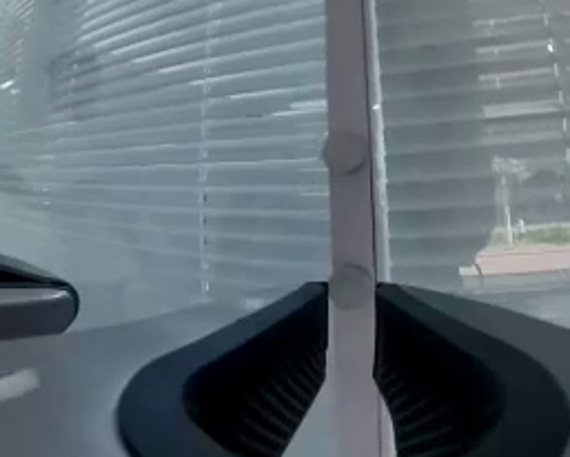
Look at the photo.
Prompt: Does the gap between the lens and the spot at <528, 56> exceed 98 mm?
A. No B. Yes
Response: B

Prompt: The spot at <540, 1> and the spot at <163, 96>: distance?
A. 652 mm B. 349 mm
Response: B

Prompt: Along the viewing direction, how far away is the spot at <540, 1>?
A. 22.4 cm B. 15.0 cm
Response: B

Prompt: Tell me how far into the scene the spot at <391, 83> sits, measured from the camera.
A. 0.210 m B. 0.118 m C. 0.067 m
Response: A

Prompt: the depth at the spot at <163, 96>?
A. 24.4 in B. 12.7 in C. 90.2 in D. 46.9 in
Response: B

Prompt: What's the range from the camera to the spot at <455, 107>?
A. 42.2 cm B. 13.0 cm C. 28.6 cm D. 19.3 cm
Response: D

